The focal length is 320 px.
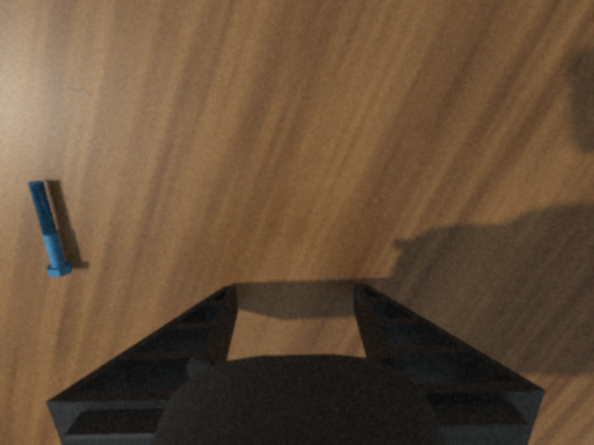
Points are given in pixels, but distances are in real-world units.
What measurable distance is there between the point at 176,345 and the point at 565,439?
188mm

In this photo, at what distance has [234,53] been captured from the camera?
91 mm

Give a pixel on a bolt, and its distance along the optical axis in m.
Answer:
(49, 231), 0.102 m

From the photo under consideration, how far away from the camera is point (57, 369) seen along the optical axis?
126 mm

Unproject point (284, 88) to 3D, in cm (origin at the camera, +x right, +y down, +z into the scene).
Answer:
(-0.4, -3.9, 9.5)

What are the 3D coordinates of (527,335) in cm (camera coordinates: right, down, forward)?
(9.4, 4.6, 13.2)

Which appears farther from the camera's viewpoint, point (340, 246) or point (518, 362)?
point (518, 362)

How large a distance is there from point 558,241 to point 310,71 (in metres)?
0.11

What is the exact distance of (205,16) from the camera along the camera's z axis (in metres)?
0.09

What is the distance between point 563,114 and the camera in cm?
10.2

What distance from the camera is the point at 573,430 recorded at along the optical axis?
0.504ft

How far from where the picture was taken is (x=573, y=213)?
114mm

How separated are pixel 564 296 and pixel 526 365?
3.5 centimetres

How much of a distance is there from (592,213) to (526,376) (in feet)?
0.24

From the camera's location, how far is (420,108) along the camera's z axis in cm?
9.9

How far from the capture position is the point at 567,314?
5.09 inches
